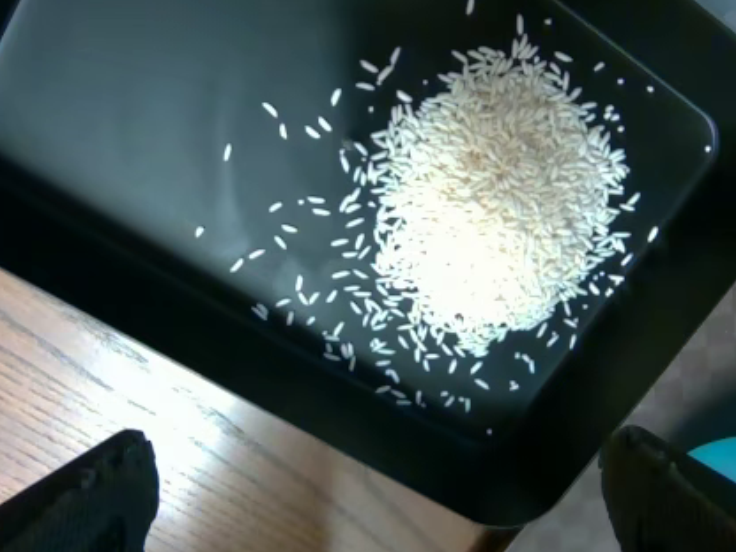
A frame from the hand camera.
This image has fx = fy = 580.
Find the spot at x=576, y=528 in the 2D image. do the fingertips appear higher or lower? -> Higher
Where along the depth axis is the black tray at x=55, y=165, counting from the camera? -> 21.1 cm
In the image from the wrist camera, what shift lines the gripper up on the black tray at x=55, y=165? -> Left by 11.8 cm, up by 0.9 cm
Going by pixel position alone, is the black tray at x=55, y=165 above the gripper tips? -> Yes
